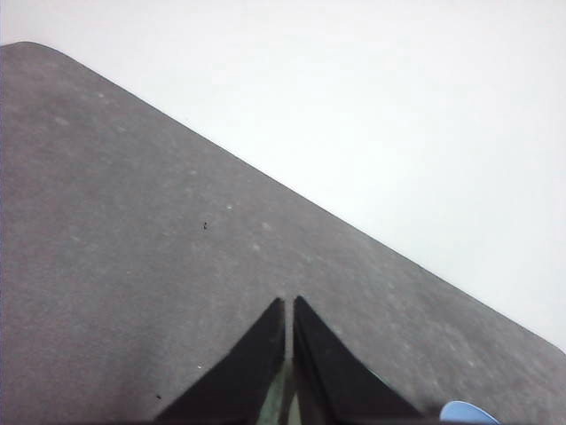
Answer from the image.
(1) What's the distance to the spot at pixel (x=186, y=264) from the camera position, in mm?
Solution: I'd estimate 429 millimeters.
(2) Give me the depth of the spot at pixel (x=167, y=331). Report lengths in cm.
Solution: The spot at pixel (x=167, y=331) sits about 34.7 centimeters away.
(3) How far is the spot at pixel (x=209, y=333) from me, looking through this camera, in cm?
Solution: Roughly 37.4 centimeters from the viewpoint.
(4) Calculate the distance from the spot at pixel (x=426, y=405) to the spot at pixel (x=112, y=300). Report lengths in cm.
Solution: They're about 39.1 centimeters apart.
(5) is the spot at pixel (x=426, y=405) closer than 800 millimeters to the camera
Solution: Yes.
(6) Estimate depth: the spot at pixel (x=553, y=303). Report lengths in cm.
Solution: Maybe 95.3 centimeters.
